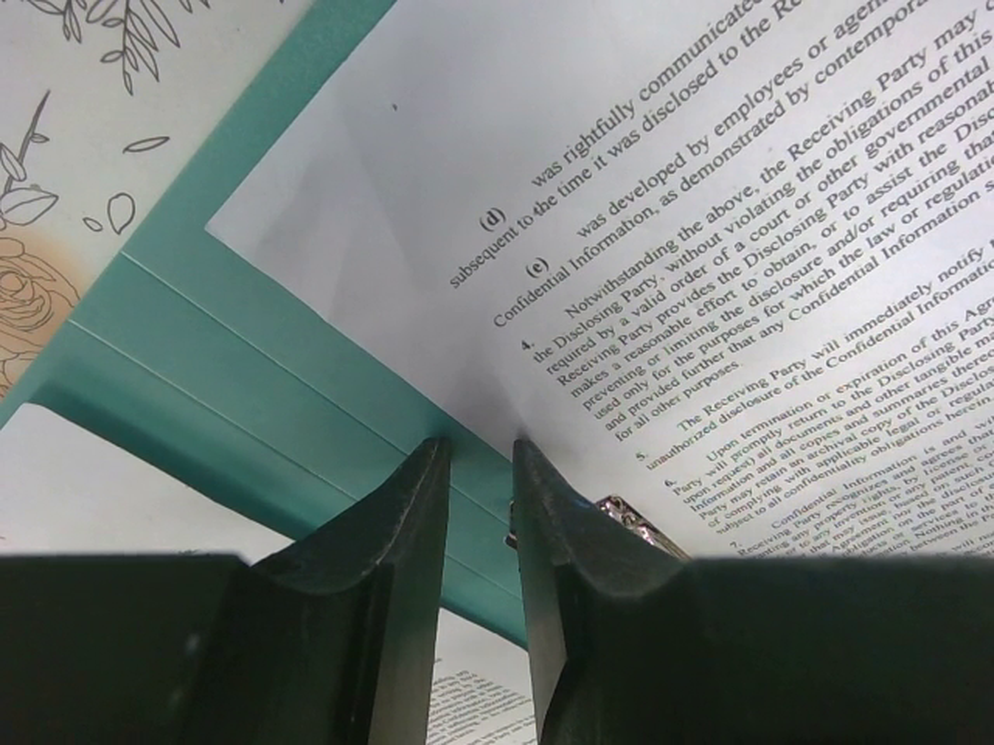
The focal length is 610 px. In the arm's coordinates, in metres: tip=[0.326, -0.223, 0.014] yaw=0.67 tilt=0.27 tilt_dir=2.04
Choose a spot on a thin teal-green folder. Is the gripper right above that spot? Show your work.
Thin teal-green folder: at (188, 357)
Spot straight below the gripper: (479, 451)
Gap right in the picture ≈ -0.063 m
Gap up in the picture ≈ 0.030 m
Picture right, in the arm's axes = (cos(yaw), sin(yaw)) = (cos(0.67), sin(0.67)) = (0.784, 0.621)
Picture up, in the arm's axes = (-sin(yaw), cos(yaw)) = (-0.621, 0.784)
Move = gap right × picture right + gap up × picture up = -0.063 × (0.784, 0.621) + 0.030 × (-0.621, 0.784) = (-0.068, -0.016) m
Target = tip + move = (0.326, -0.223) + (-0.068, -0.016) = (0.258, -0.239) m
Length of the move = √((-0.068)² + (-0.016)²) = 0.070 m
Lined up (within 0.02 m)? 0.070 ≥ 0.02, so no
